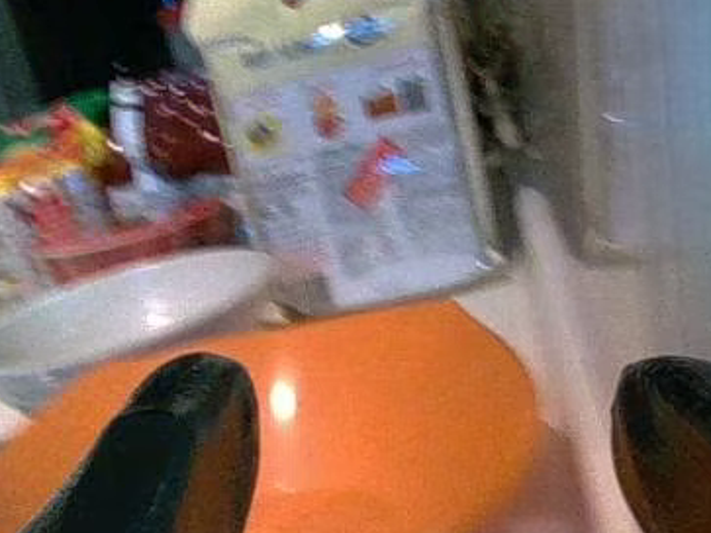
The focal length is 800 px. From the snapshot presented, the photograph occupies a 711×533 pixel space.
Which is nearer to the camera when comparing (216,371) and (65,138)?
(216,371)

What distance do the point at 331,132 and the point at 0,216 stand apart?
28.4 cm

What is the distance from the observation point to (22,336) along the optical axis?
42.1 centimetres

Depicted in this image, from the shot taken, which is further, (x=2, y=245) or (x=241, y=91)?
(x=2, y=245)

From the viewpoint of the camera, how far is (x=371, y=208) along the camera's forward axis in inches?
17.92

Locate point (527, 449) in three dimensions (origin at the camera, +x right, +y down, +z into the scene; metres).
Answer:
(0.042, 0.045, 0.191)

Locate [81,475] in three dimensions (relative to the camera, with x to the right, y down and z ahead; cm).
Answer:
(-2.4, 1.9, 6.9)

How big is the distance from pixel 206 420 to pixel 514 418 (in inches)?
5.77

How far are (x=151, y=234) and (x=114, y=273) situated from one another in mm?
32

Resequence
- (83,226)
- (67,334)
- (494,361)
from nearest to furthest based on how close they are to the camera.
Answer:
(494,361), (67,334), (83,226)

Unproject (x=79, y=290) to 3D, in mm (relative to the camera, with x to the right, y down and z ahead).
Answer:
(-156, 14, 452)

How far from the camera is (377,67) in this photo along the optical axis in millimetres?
435

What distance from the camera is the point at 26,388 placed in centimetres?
33.3

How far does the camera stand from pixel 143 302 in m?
0.447

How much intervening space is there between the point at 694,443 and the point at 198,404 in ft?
0.169

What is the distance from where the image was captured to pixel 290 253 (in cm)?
46.9

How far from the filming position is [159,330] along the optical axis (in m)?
0.436

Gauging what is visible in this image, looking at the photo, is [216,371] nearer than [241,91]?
Yes

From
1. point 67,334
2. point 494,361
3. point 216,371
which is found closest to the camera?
point 216,371

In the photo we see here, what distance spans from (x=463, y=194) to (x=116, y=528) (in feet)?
1.305

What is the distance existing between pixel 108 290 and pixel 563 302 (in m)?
0.257

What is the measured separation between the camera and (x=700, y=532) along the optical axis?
0.078 meters

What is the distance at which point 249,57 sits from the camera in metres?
0.444
